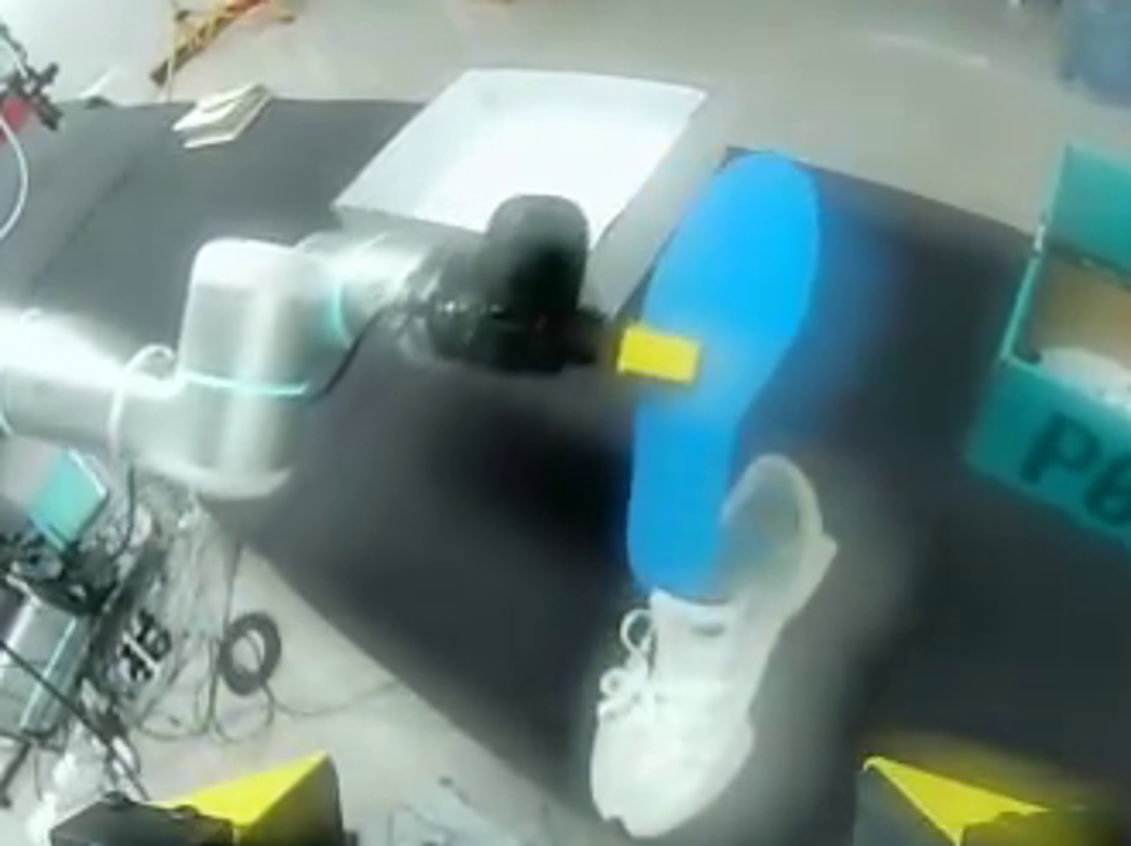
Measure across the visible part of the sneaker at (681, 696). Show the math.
Actual size: about 28.1 cm
Edges: (625, 829), (783, 461)
Apparent size = sqrt((783 - 625)^2 + (829 - 461)^2) = 400 px
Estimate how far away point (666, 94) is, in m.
0.723
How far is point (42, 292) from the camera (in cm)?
120.0
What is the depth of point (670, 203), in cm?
72.6
